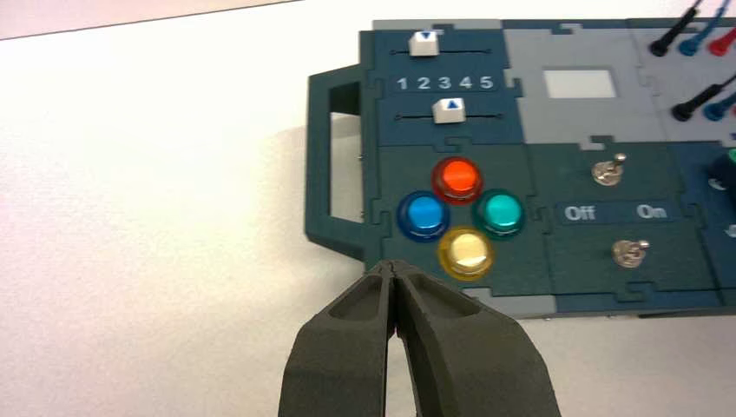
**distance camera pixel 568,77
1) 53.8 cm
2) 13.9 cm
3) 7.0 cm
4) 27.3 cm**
4

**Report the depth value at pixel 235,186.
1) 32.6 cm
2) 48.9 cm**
1

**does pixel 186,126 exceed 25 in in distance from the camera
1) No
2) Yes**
1

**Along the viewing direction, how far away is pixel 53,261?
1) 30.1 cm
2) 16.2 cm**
1

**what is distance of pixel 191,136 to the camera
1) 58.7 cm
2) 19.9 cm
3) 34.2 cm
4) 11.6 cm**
3

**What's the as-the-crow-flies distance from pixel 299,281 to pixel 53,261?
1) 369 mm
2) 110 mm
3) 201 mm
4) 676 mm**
3

